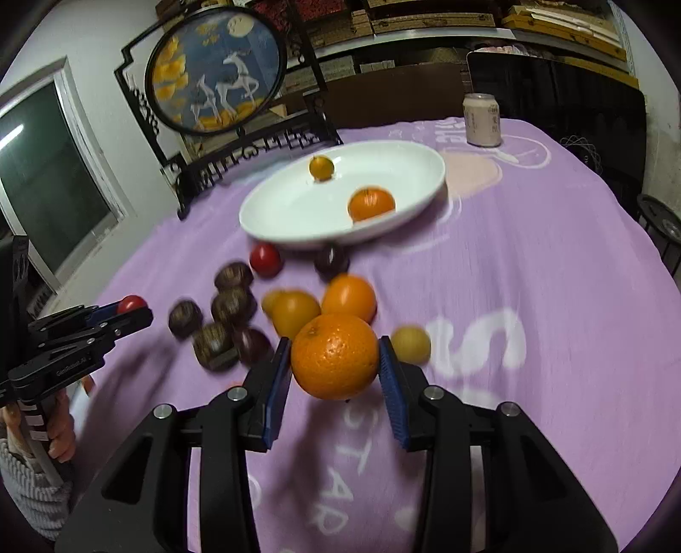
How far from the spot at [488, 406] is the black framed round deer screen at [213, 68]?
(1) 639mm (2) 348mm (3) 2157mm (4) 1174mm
(1)
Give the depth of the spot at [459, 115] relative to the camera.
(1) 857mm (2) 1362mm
(1)
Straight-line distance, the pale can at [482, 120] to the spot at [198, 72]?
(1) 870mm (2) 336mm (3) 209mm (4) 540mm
(4)
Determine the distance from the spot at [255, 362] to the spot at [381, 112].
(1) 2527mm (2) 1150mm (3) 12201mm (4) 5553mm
(2)
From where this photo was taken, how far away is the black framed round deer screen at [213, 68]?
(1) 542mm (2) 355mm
(2)
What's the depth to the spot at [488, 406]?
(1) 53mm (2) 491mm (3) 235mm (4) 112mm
(4)
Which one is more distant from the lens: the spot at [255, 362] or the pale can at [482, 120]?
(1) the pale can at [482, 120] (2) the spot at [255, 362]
(1)
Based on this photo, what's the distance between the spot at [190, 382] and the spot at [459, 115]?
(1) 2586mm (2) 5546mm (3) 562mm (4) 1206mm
(4)
